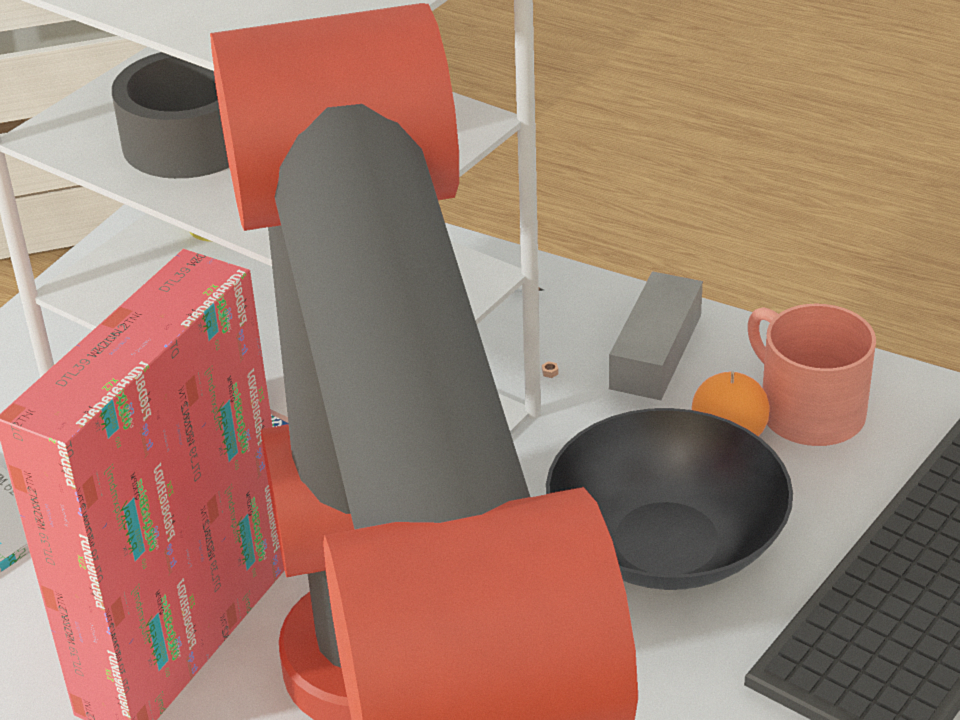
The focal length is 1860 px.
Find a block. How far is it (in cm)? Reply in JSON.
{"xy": [655, 335], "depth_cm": 153.0}
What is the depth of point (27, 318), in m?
1.434
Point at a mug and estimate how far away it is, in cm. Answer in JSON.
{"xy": [811, 391], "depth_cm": 144.0}
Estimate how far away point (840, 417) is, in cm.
145.8
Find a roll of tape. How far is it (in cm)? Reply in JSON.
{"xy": [172, 132], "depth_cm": 126.9}
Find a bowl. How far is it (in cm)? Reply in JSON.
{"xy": [678, 493], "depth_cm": 142.9}
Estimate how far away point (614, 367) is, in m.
1.520
